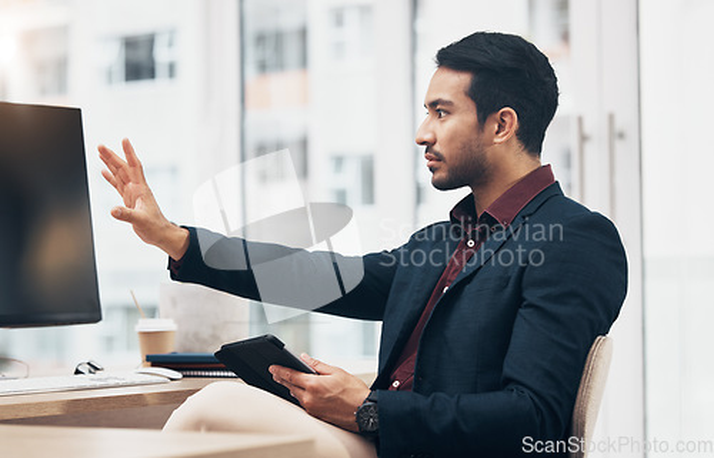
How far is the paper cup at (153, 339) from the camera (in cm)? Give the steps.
Edge pixels: (147, 318), (147, 365)
Actual size ≈ 8.8 cm
Size in pixels = 365 - 318 = 47 px
Focal length ≈ 1570 px
Distance from the camera = focal length × actual size / size in pixels = 1570 × 8.8 / 47 = 294.0 cm
